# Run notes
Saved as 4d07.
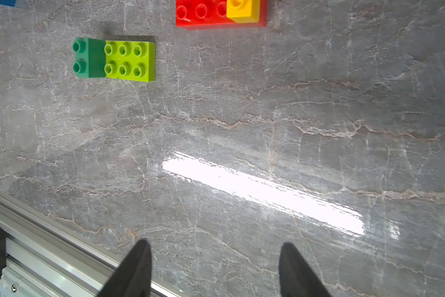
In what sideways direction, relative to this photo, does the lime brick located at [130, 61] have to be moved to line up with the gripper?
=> Right
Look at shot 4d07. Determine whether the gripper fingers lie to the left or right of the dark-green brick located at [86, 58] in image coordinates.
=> Right
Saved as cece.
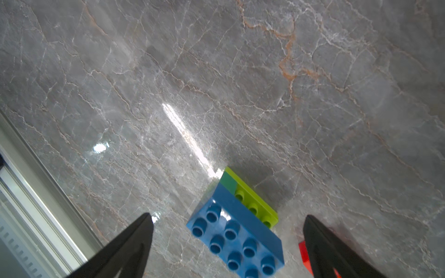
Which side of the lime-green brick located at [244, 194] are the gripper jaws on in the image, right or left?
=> Left
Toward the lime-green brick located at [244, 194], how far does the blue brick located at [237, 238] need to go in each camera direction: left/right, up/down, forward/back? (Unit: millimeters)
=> Right by 10mm, up by 13mm, forward by 37mm
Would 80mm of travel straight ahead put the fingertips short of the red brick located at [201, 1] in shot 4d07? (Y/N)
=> Y
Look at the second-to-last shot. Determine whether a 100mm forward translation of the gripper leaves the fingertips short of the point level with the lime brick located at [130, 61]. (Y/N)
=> Y
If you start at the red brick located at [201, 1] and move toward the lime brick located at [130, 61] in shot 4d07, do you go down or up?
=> Down
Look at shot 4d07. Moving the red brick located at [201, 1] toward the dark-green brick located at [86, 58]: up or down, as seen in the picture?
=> Down
